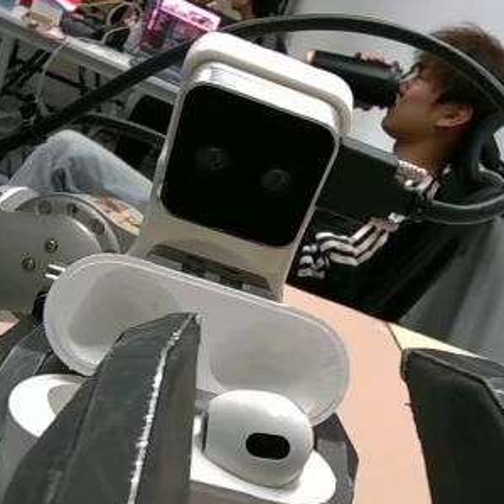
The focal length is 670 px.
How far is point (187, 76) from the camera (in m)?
0.161
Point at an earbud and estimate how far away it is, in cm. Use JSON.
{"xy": [258, 437], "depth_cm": 11.0}
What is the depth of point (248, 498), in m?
0.109
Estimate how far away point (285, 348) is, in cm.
15.5
